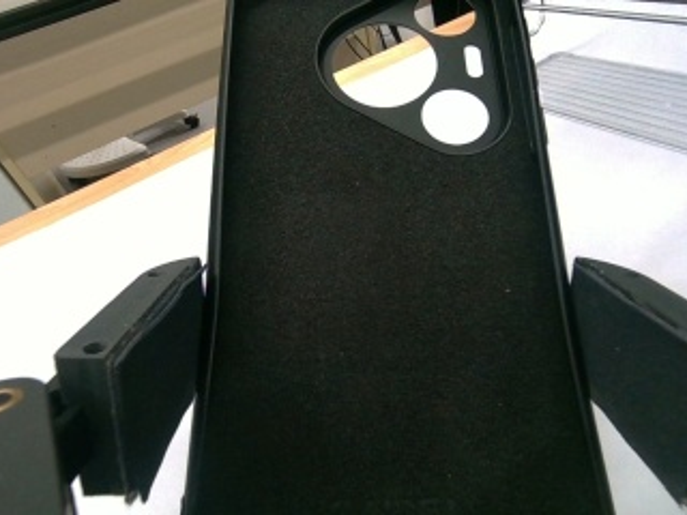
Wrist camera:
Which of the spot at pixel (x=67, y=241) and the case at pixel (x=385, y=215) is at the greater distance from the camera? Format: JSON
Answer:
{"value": "spot at pixel (x=67, y=241)"}
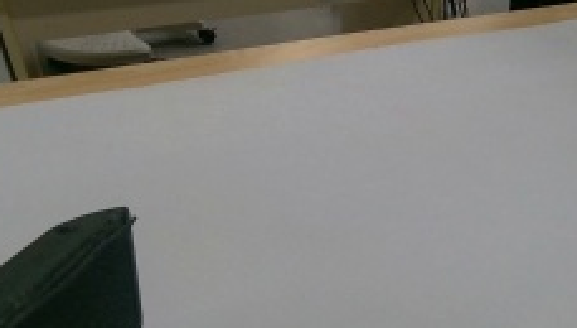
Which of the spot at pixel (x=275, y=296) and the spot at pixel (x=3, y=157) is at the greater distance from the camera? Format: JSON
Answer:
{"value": "spot at pixel (x=3, y=157)"}
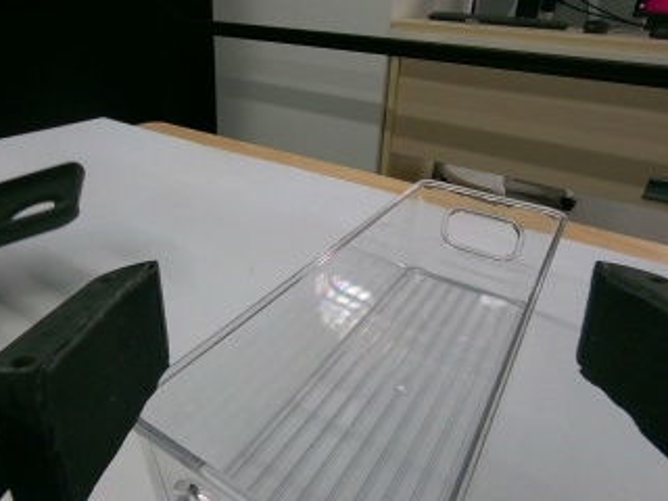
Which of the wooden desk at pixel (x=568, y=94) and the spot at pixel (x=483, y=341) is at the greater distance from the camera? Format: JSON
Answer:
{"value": "wooden desk at pixel (x=568, y=94)"}
